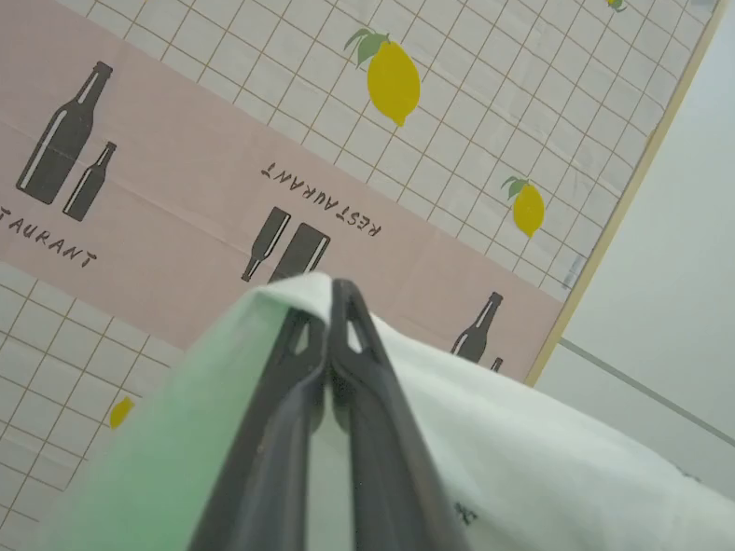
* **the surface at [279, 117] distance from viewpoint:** 58.7 centimetres.
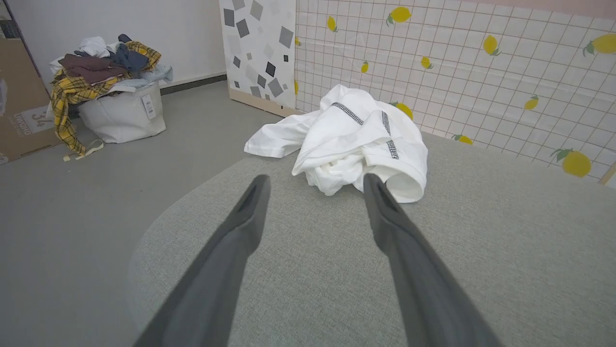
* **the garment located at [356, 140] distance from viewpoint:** 30.1 centimetres.
